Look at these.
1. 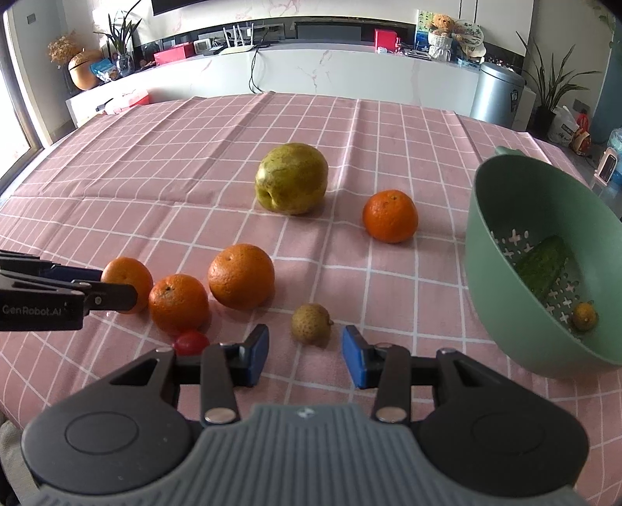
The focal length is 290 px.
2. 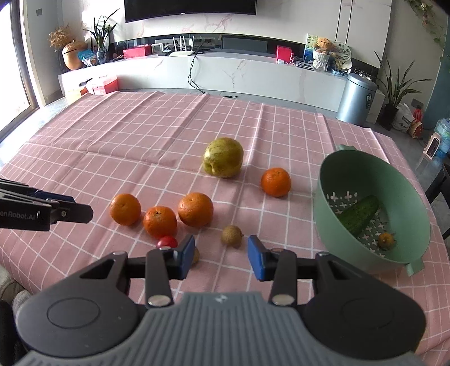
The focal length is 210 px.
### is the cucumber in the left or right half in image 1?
right

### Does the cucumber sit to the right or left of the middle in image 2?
right

